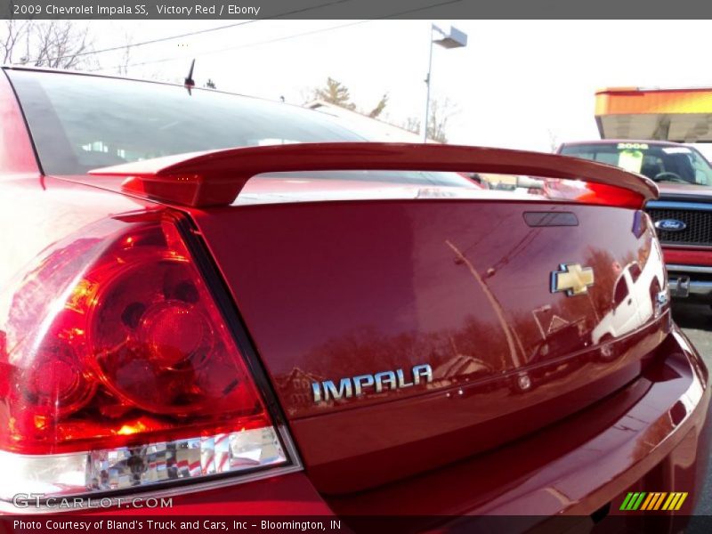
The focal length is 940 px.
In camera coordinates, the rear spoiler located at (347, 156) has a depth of 5.0 feet.
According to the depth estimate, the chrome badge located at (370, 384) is 4.8 feet from the camera.
